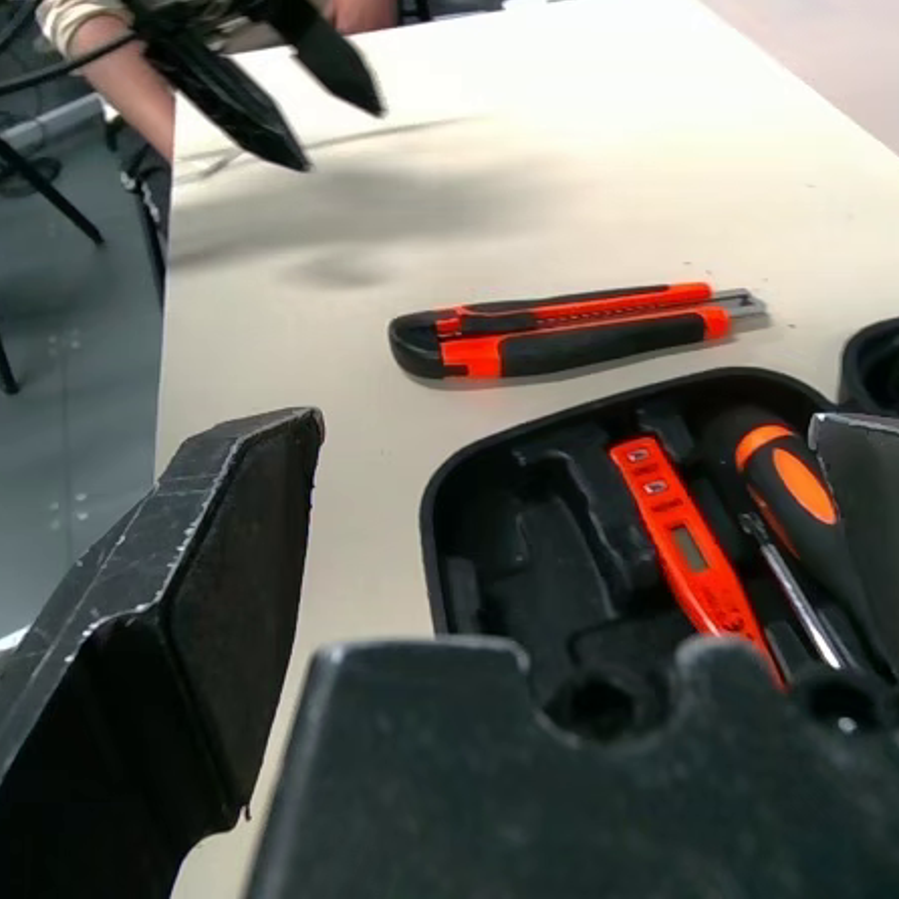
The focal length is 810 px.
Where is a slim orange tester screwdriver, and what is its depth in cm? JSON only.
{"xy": [676, 555], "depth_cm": 23.2}
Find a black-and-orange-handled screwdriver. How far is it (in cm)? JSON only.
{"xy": [797, 525], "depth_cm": 23.6}
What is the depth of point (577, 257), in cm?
37.9
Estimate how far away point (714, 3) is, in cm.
61.4
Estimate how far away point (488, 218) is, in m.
0.408
